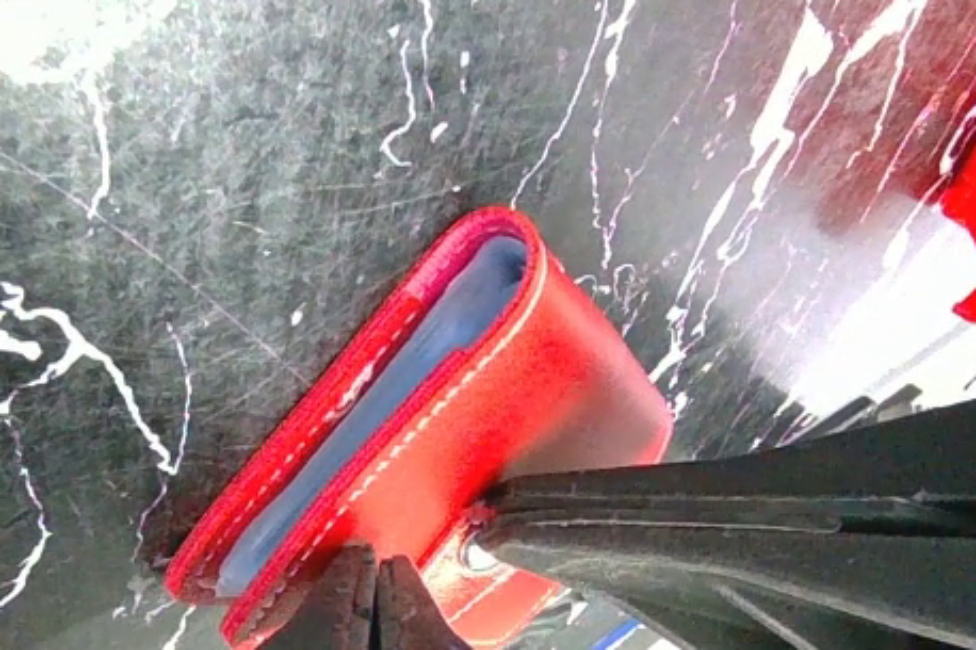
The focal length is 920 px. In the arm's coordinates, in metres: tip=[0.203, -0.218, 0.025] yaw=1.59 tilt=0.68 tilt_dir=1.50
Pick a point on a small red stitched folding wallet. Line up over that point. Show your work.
Small red stitched folding wallet: pixel (480, 391)
Where the gripper would land: (315, 503)
Gap right in the picture ~ 0.020 m
Gap up in the picture ~ 0.029 m
Picture right, in the arm's axes = (cos(yaw), sin(yaw)) = (cos(1.59), sin(1.59)) = (-0.019, 1.000)
Picture up, in the arm's axes = (-sin(yaw), cos(yaw)) = (-1.000, -0.019)
Move = gap right * picture right + gap up * picture up = 0.020 * (-0.019, 1.000) + 0.029 * (-1.000, -0.019) = (-0.029, 0.019) m
Goal = tip + move = (0.203, -0.218) + (-0.029, 0.019) = (0.174, -0.199) m
Distance to move = sqrt((-0.029)**2 + 0.019**2) = 0.035 m
Lined up before the move (within 0.02 m)? 0.035 >= 0.02, so no
